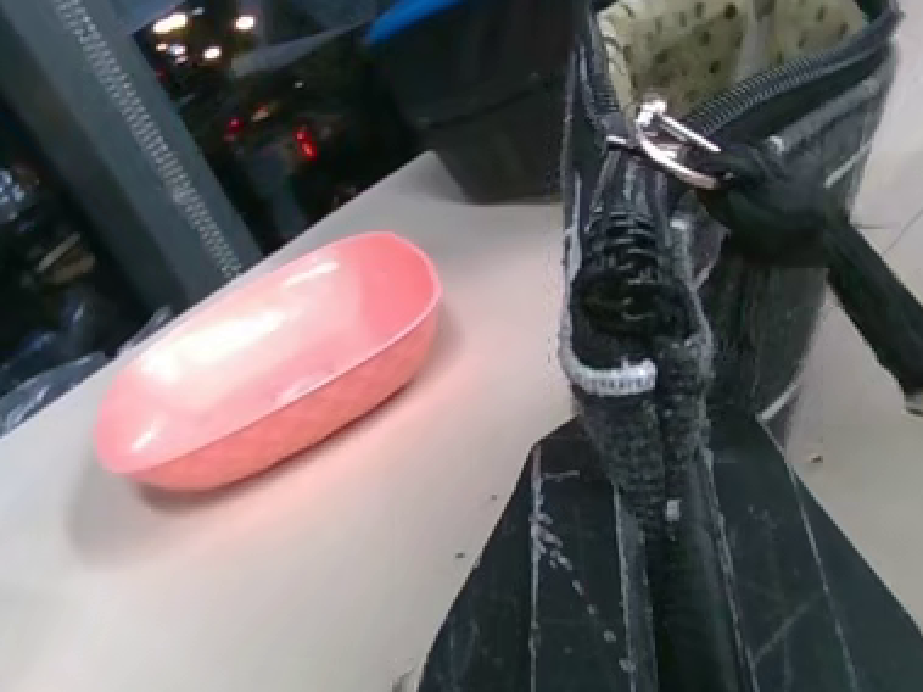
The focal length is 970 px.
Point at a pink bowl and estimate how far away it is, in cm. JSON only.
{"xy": [315, 342], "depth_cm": 42.7}
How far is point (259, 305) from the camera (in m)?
0.440
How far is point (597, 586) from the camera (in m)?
0.065
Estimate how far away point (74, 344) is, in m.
0.850
